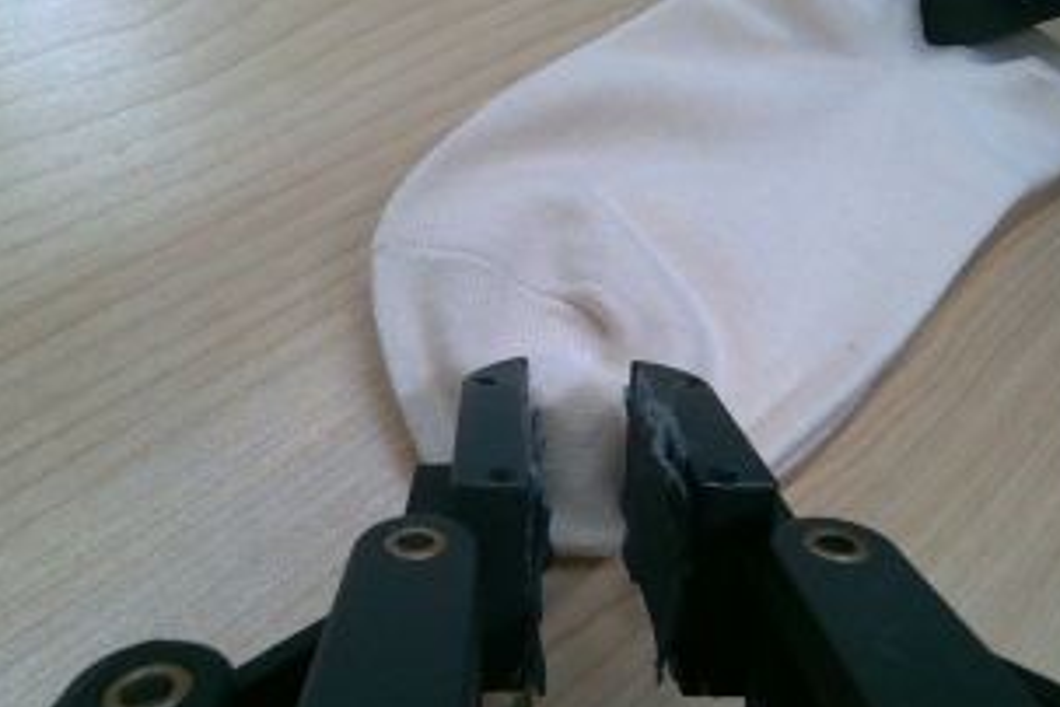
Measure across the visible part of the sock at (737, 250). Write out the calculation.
Actual size ~ 8.2 cm
Edge pixels: (542, 67), (874, 379)
Apparent size = sqrt((874 - 542)**2 + (379 - 67)**2) = 456 px
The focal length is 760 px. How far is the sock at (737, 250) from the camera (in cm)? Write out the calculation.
Depth = focal length * actual size / apparent size = 760 * 8.2 / 456 = 13.7 cm
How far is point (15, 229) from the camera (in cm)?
11.6
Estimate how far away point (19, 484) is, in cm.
9.8
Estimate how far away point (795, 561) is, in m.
0.068
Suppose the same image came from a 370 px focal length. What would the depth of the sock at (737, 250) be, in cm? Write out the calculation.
Depth = focal length * actual size / apparent size = 370 * 8.2 / 456 = 6.7 cm
